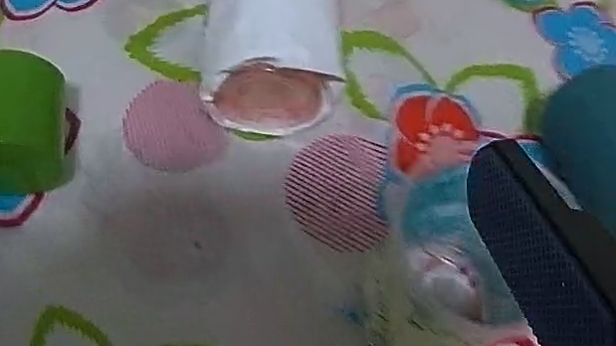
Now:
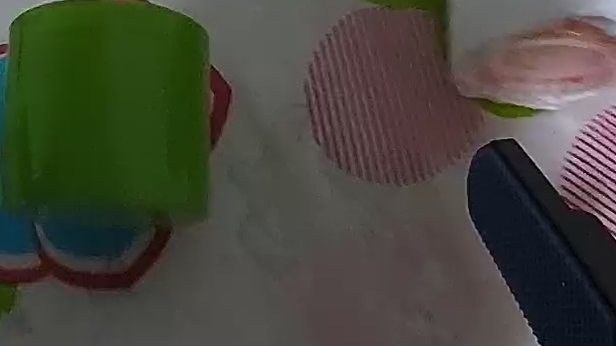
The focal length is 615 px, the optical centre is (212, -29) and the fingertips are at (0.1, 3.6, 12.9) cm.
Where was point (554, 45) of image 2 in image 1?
[253, 81]
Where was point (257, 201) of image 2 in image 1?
[93, 181]
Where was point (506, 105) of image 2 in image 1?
[248, 133]
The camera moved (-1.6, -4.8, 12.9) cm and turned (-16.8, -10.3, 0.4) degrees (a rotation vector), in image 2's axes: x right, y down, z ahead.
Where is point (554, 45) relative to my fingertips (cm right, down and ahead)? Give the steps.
Same point in image 1: (253, 81)
Lens distortion: too large to triangulate
Depth ≈ 13.0 cm
Right of the camera ≈ 8.2 cm
Down from the camera ≈ 1.8 cm
From the fingertips = (right, down, depth) - fingertips = (8.2, 1.8, 13.0) - (0.1, 3.6, 12.9) = (8.1, -1.8, 0.1) cm
Is that point where the fingertips would close? no
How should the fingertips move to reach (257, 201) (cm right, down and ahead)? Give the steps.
Same point in image 1: (93, 181)
Lens distortion: significant, but it mostly cancels in the depth
Corrected for the turn = (93, 181) rotated by (16.8, 10.3, -0.4) degrees = (210, -9)
Shift in y = -9 - 201 = -210 px
Pixels from centre = -9 - (-29) = 20 px
Depth = (focal length * move down - pixels from centre * move ahead) / shift = (615 * (-4.8) - 20 * 12.9) / (-210) = (-2952 - 258) / (-210) = -3210 / (-210) = 15.3 cm
Right of the camera ≈ 1.2 cm
Down from the camera ≈ 6.0 cm
From the fingertips = (right, down, depth) - fingertips = (1.2, 6.0, 15.3) - (0.1, 3.6, 12.9) = (1.1, 2.4, 2.4) cm
Is that point where the fingertips would close? no
